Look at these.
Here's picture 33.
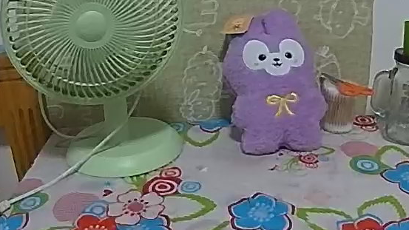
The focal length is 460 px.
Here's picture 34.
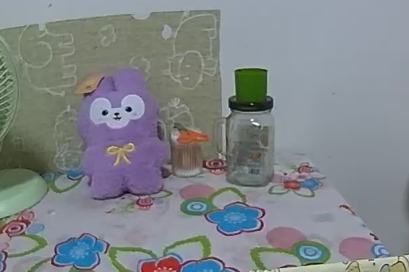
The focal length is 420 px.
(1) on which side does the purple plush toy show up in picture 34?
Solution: Left.
